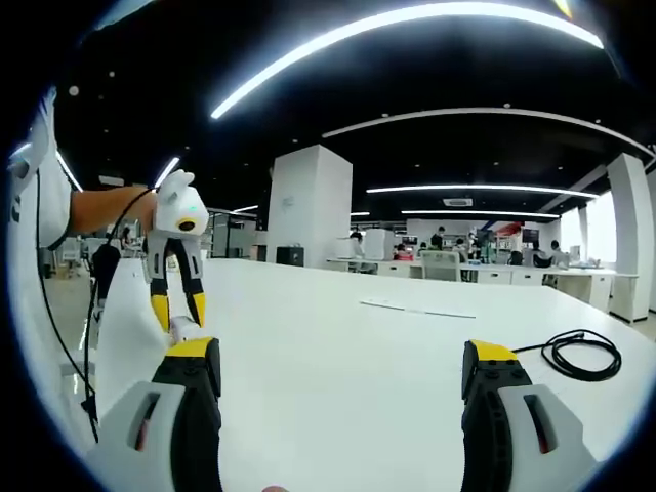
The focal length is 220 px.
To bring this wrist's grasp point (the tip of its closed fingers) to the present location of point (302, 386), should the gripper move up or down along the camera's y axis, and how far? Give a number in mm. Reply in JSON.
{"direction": "down", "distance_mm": 87}

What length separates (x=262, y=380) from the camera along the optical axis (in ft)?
0.627

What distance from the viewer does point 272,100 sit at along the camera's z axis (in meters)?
2.255

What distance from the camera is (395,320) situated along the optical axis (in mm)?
423

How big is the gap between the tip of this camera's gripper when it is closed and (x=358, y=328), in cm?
26.3

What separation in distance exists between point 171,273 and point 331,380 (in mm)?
958

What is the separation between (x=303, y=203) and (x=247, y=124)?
5.282 feet

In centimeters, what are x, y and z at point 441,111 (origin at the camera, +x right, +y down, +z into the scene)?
(129.5, -178.2, 213.4)

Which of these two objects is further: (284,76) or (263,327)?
(284,76)

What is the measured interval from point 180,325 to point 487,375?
0.305 metres

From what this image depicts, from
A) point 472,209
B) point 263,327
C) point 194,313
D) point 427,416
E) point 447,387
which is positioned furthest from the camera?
point 472,209

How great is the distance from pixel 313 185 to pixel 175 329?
3.324 meters

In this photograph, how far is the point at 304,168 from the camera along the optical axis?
3.424m

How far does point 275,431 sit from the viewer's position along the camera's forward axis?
0.120 metres

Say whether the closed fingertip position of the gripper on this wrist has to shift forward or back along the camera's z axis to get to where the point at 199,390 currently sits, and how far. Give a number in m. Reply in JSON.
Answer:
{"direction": "back", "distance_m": 0.072}

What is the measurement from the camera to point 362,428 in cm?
13.0

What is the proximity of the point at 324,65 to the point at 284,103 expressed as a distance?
85.8cm

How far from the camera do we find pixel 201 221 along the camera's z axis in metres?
0.237

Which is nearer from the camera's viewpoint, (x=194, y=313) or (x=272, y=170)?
(x=194, y=313)

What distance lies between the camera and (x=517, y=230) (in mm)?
4330

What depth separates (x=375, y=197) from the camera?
5.430 metres

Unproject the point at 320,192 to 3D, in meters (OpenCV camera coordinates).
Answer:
(-0.316, -0.926, 3.368)

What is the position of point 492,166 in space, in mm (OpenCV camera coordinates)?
(3043, -1671, 3304)

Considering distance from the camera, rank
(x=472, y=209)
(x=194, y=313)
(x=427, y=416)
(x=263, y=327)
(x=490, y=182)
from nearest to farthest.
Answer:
1. (x=427, y=416)
2. (x=194, y=313)
3. (x=263, y=327)
4. (x=490, y=182)
5. (x=472, y=209)

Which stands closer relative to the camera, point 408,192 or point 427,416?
point 427,416

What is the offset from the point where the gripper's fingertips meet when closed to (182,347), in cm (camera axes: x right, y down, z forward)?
(-9.1, -0.6, -4.8)

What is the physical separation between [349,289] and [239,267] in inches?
33.81
